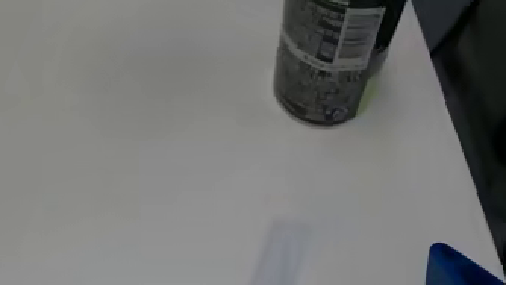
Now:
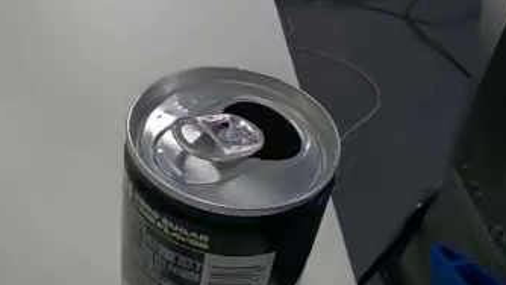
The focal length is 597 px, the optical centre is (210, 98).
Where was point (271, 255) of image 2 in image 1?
[384, 8]
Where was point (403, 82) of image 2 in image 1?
out of view
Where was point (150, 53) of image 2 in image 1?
out of view
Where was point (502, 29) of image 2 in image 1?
out of view
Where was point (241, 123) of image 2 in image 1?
out of view
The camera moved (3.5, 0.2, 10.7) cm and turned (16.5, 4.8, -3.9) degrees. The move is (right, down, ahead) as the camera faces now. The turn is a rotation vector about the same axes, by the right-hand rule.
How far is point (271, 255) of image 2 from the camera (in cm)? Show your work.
Match in image 1: (384, 8)
Lens distortion: small
With the camera's turn undone = (384, 8) rotated by (-16.5, -4.8, 3.9) degrees = (331, 191)
Parallax in y = 191 - 255 = -64 px
Pixels from centre = 191 - 98 = 93 px
Depth = (focal length * move down - pixels from centre * move ahead) / parallax = (597 * 0.2 - 93 * 10.7) / (-64) = (119.4 - 995.1) / (-64) = -875.7 / (-64) = 13.7 cm
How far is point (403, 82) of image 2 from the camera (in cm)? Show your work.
Match in image 1: out of view, so can't triangulate
Depth by eye ≈ 181.4 cm
